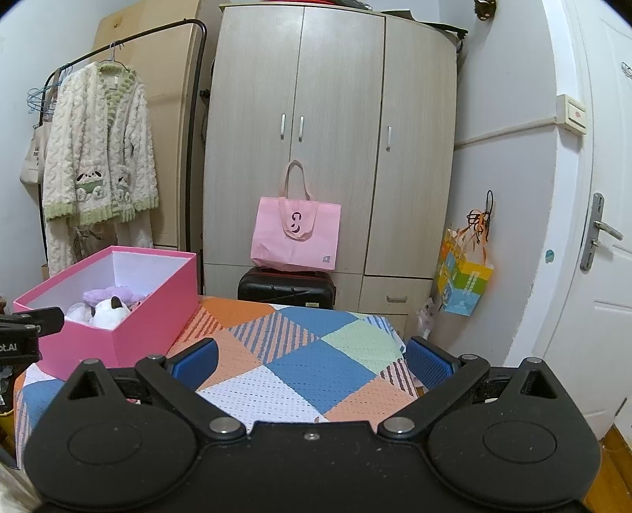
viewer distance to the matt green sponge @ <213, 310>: not found
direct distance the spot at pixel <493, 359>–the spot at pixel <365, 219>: 73.4 cm
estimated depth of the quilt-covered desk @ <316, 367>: 41.7 cm
